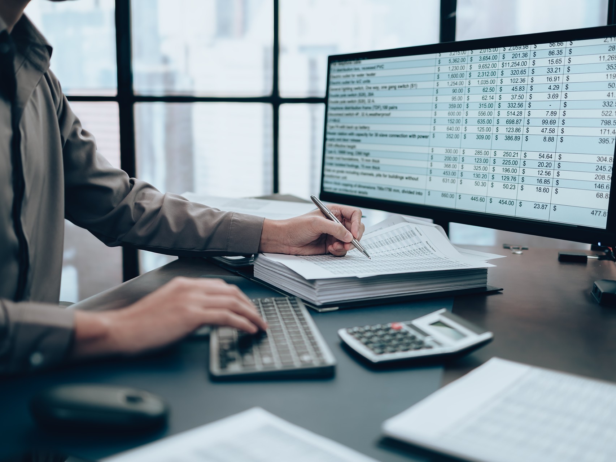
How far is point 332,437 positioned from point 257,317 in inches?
8.2

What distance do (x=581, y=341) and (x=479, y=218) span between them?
1.20 ft

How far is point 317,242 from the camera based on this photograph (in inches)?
40.8

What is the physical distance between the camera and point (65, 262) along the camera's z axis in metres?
2.14

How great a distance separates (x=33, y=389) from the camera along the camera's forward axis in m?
0.54

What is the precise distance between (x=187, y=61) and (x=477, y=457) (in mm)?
1767

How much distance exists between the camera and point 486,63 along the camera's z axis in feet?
3.24

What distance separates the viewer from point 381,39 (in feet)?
5.57

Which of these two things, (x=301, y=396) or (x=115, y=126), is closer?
(x=301, y=396)

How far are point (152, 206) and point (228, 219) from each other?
0.16 meters

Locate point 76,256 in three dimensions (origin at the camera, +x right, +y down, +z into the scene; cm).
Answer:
(-96, 11, 213)

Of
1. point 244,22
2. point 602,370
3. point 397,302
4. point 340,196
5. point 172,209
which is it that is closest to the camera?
point 602,370

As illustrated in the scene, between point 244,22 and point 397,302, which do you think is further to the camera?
point 244,22

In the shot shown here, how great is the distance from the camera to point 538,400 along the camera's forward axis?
0.48 metres

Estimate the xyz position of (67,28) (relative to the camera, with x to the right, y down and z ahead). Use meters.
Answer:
(-0.92, -0.77, 1.96)

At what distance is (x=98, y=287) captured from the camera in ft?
7.00

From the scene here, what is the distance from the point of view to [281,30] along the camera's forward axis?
5.79ft

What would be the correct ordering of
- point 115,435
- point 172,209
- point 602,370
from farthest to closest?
point 172,209 > point 602,370 > point 115,435

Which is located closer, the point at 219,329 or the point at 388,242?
the point at 219,329

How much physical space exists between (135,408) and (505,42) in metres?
0.89

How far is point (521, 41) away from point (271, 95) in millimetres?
1046

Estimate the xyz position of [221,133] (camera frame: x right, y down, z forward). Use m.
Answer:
(-0.32, -0.37, 1.92)

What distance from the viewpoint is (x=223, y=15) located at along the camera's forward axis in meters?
1.81
